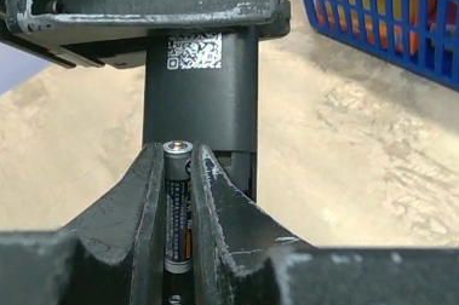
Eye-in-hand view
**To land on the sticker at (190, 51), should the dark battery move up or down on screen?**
up

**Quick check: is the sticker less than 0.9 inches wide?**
yes

